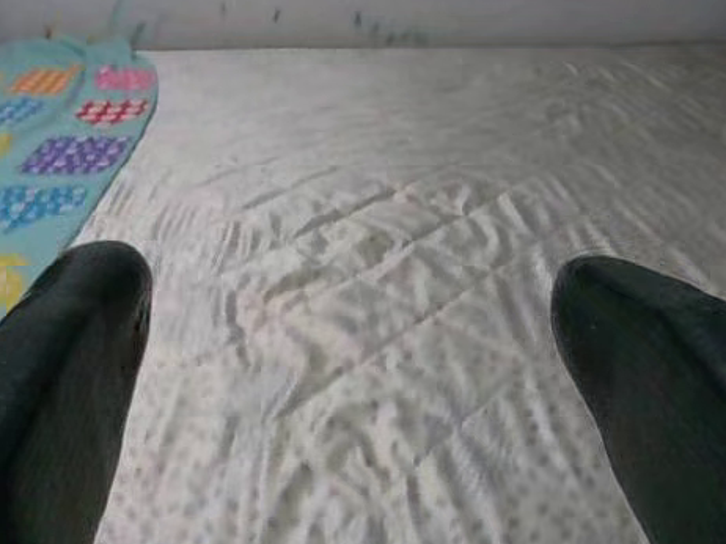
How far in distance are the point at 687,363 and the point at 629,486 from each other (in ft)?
0.075

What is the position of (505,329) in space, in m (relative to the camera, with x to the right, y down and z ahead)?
(0.128, 0.051, 0.589)

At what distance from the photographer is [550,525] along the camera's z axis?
421 mm

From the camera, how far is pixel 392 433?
1.581 ft

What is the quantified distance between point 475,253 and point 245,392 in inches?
12.02

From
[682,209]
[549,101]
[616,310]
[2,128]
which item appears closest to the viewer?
[616,310]

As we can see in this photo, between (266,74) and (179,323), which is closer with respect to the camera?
(179,323)

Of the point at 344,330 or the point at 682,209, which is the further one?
the point at 682,209

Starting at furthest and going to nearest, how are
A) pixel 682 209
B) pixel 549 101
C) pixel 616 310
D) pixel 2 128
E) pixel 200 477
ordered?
pixel 549 101, pixel 2 128, pixel 682 209, pixel 200 477, pixel 616 310

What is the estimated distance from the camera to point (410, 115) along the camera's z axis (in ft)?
3.497

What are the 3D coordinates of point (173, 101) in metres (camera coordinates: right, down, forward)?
(-0.340, -0.306, 1.109)

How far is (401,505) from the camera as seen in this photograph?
42.9 cm

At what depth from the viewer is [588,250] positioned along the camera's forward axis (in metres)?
0.707

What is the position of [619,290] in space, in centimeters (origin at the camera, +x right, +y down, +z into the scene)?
(3.5, 0.2, 9.0)

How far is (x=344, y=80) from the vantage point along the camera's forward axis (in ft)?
4.018

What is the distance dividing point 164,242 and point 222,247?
6.9cm

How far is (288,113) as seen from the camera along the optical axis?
41.82 inches

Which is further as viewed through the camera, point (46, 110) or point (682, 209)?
point (46, 110)

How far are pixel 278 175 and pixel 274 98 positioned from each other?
0.328 m

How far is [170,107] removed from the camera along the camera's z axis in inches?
42.37

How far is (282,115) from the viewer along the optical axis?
1054mm

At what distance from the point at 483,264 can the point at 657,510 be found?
1.983 ft

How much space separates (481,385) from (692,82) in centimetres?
101.9
